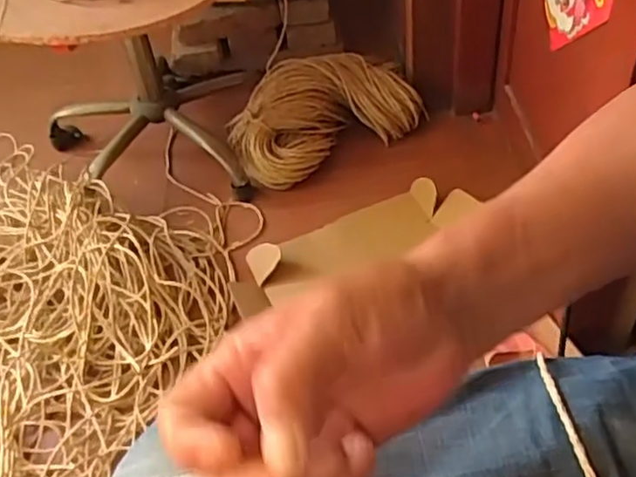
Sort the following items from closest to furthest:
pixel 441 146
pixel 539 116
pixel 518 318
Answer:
pixel 518 318
pixel 539 116
pixel 441 146

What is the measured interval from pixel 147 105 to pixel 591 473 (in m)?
1.03

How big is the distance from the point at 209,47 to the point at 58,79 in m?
0.31

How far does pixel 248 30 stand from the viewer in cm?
136.2

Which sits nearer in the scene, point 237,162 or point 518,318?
point 518,318

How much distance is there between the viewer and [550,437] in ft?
1.17

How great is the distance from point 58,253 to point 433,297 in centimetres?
88.2

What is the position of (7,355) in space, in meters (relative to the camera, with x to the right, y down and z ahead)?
(-0.442, 0.166, 0.950)

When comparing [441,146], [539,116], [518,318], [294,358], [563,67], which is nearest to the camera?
[294,358]

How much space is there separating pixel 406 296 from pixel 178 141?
3.708 ft

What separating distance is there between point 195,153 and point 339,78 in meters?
0.31

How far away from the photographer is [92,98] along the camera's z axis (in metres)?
1.42

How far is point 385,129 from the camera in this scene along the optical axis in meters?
1.26

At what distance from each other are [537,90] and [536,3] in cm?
13.3

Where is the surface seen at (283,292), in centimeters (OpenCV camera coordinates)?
(-5.4, 8.4, 102.8)

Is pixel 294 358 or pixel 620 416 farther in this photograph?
pixel 620 416

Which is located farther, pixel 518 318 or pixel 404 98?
pixel 404 98

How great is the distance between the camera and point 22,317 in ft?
3.21

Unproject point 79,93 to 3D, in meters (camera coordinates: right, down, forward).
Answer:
(-0.504, -0.306, 1.399)

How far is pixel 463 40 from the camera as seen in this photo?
1219 millimetres

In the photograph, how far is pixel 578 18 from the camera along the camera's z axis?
836 millimetres

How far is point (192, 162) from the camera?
1.24m

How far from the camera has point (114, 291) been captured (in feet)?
3.19
